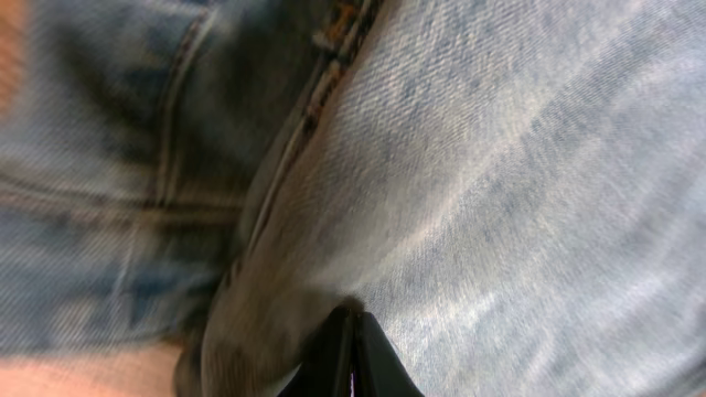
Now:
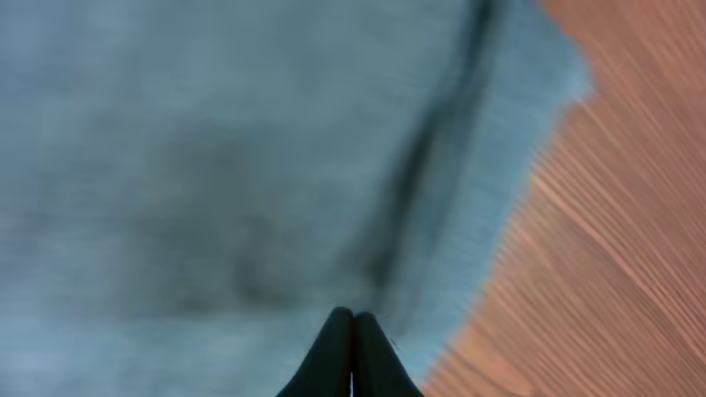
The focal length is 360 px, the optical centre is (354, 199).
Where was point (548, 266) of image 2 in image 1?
out of view
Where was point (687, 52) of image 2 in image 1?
out of view
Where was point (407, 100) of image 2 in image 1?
out of view
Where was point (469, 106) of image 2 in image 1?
out of view
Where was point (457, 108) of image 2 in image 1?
out of view
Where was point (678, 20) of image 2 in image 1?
out of view
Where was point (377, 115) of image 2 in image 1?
out of view
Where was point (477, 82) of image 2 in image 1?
out of view
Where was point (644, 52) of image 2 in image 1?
out of view
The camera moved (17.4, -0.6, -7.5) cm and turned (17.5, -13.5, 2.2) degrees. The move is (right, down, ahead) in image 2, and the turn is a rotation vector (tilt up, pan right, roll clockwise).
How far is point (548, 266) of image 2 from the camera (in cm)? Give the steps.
Same point in image 1: out of view, so can't triangulate
Depth by eye ~ 20.8 cm
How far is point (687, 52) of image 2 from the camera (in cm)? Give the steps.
Same point in image 1: out of view, so can't triangulate
Depth by eye ~ 19.6 cm
